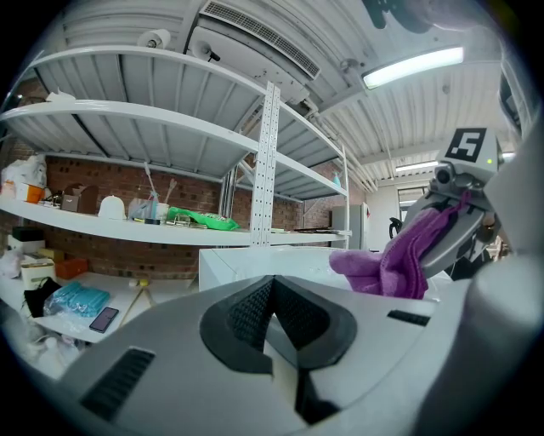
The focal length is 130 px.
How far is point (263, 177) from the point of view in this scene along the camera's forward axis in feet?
1.88

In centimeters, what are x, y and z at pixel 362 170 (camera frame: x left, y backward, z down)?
(-215.8, -260.7, -105.0)

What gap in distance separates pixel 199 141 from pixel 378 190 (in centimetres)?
550.0

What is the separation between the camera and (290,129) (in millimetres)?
942

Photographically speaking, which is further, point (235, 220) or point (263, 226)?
point (235, 220)

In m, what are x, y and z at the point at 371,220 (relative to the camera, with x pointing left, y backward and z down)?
(-3.627, -4.026, 0.227)

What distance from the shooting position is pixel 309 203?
5.798 feet

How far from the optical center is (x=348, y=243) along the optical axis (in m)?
1.85

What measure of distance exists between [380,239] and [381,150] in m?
3.02

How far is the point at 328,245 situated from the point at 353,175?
2182mm

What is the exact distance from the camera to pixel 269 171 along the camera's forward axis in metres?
0.60

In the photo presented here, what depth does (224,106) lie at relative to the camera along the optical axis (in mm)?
728

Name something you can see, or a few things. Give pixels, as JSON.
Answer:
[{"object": "cloth", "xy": [397, 261]}]

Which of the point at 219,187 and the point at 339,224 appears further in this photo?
the point at 339,224

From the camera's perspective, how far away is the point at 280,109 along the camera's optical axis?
2.378 feet

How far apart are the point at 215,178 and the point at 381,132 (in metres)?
2.97

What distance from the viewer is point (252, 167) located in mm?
1298

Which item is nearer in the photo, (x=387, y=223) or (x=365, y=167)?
(x=365, y=167)
